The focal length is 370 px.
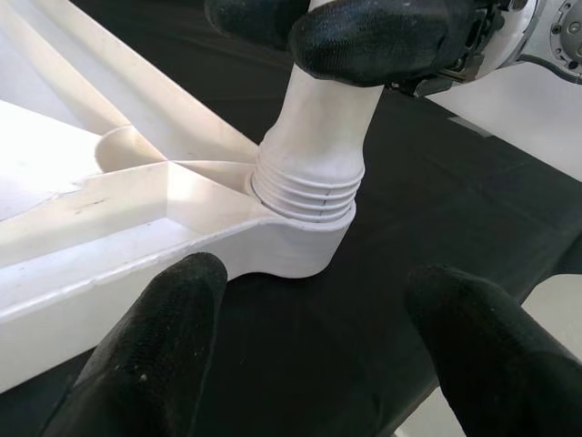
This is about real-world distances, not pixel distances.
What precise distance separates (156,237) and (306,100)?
116mm

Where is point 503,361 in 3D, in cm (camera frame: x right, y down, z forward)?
(3.8, 2.6, 6.6)

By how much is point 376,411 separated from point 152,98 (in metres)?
0.276

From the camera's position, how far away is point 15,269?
0.180 m

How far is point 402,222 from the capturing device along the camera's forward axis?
1.040 feet

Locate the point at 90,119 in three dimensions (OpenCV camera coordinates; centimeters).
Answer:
(-15.3, -7.3, 27.8)

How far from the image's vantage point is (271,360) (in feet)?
0.621

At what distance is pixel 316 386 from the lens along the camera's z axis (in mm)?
187

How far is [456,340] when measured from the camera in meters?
0.078

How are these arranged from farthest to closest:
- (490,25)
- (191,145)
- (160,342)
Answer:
(191,145), (490,25), (160,342)

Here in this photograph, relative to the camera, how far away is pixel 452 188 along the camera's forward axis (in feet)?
1.282

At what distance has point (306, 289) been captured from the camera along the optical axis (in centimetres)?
22.9

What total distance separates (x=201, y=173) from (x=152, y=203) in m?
0.034

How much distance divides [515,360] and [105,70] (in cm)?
36.5

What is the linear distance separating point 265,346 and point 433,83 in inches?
6.14

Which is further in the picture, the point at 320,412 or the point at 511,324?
the point at 320,412

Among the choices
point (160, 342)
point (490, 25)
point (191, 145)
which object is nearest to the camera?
point (160, 342)

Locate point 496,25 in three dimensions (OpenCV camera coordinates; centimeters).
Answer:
(8.5, -8.0, 15.5)

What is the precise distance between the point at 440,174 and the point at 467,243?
0.362ft

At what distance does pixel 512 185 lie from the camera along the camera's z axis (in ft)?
1.450

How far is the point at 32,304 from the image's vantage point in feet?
0.423

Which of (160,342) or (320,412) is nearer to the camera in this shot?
(160,342)
